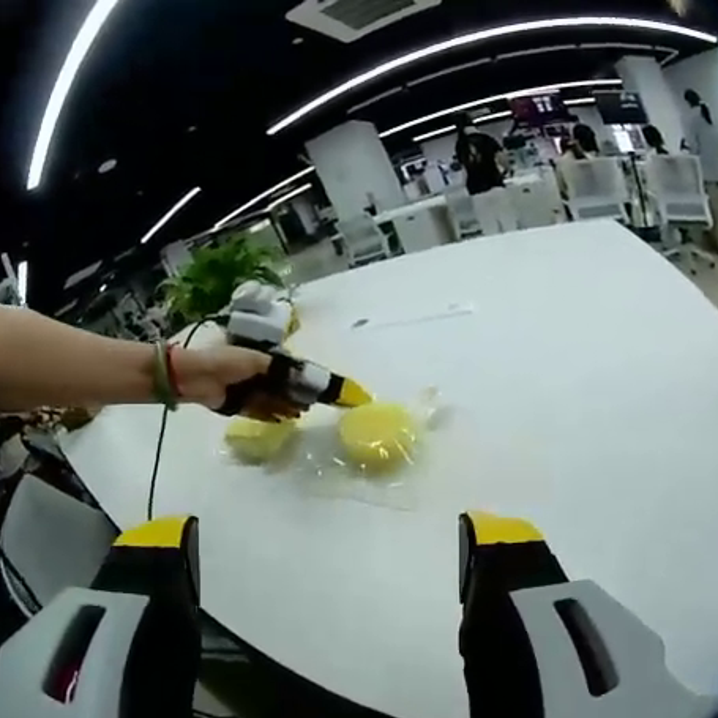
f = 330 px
> Which vertical direction in the image is the yellow ball at (379, 430) from the potted plant at (201, 291)? Answer up or down.
Down
> relative to the camera, is the yellow ball at (379, 430) farther or closer than the potted plant at (201, 291)?
Closer
> For the yellow ball at (379, 430) to end up at the potted plant at (201, 291), does it shift right or left?
Left
> Would a finger opening of 6 centimeters be wide enough for the yellow ball at (379, 430)? Answer yes or no.
No
